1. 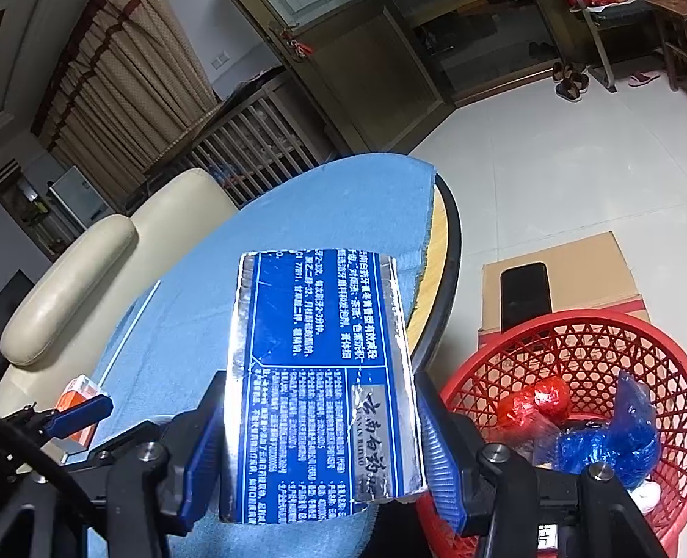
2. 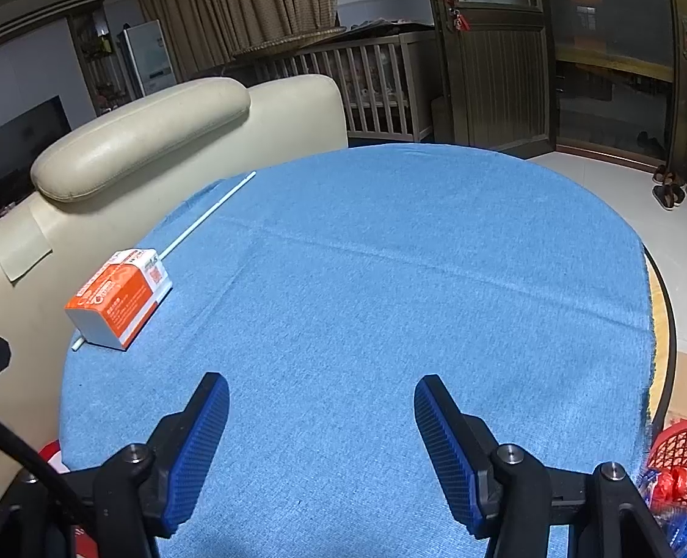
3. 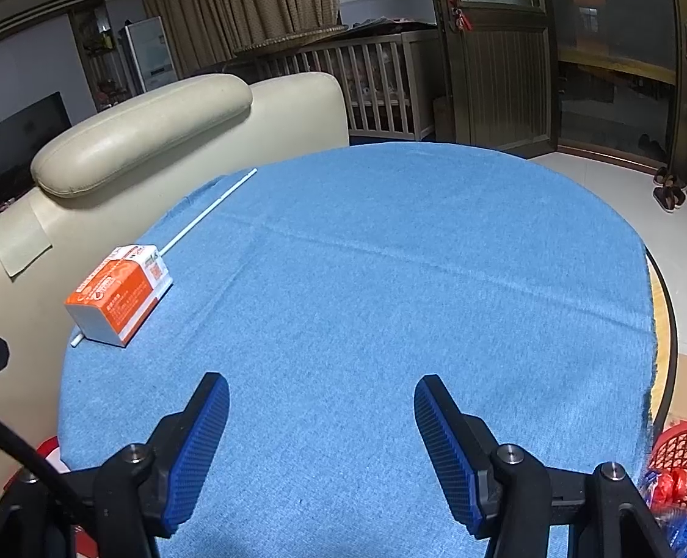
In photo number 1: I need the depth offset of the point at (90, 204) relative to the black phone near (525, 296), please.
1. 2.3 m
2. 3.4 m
2. 3.4 m

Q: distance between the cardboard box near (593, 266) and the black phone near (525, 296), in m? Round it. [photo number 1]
0.1 m.

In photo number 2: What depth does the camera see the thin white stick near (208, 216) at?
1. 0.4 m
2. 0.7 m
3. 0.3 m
2. 0.7 m

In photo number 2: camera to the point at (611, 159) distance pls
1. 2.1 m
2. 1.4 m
1. 2.1 m

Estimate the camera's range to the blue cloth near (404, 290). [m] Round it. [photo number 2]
0.5 m.

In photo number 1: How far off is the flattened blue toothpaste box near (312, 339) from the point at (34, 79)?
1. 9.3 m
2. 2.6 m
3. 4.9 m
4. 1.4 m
3. 4.9 m

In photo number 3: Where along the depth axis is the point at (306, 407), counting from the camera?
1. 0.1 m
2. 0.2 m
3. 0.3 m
3. 0.3 m

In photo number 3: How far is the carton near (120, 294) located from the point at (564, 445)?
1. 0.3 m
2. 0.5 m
2. 0.5 m

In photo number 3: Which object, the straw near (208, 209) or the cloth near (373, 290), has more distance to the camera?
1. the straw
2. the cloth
1. the straw

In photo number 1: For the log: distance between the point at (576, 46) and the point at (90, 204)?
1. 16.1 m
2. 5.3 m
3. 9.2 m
2. 5.3 m

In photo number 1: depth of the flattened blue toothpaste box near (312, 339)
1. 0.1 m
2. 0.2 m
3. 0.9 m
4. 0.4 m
1. 0.1 m

